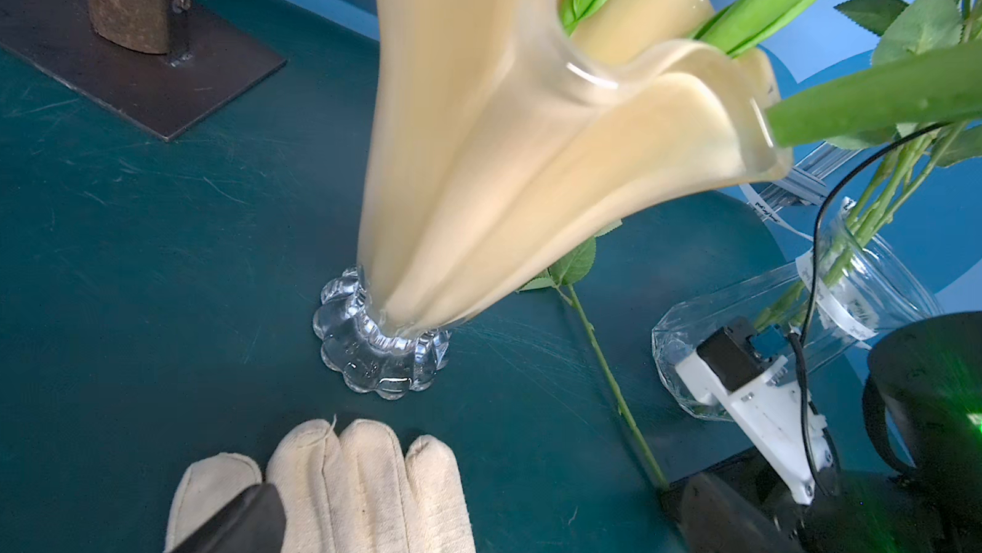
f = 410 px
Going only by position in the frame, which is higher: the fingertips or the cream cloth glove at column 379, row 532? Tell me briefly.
The fingertips are higher in the frame.
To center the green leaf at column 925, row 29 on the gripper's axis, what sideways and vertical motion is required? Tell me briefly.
Move the gripper 24.2 cm right and 8.5 cm up.
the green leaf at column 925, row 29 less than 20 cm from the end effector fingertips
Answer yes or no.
no
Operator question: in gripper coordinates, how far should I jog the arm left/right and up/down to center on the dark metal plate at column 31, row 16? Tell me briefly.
Move 29.0 cm left and 9.2 cm up.
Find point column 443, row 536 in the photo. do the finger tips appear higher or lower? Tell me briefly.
In the photo, the finger tips appear higher than point column 443, row 536.
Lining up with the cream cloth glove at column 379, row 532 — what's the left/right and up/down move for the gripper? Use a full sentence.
For the TCP to aim directly at the cream cloth glove at column 379, row 532, the required in-plane correction is 5.1 cm left and 11.6 cm down.
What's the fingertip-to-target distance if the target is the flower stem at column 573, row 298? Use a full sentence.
Distance from the claw tips to the flower stem at column 573, row 298 is estimated at 28.1 cm.
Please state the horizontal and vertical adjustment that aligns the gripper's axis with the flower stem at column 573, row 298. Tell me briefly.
Move 7.7 cm right and 11.7 cm down.
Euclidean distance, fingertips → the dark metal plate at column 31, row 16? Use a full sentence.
The dark metal plate at column 31, row 16 is located 38.4 cm from the end effector's fingertips.
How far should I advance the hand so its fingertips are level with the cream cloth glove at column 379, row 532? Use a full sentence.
Along the tool axis, the cream cloth glove at column 379, row 532 sits beyond the tool tip by 5.7 cm.
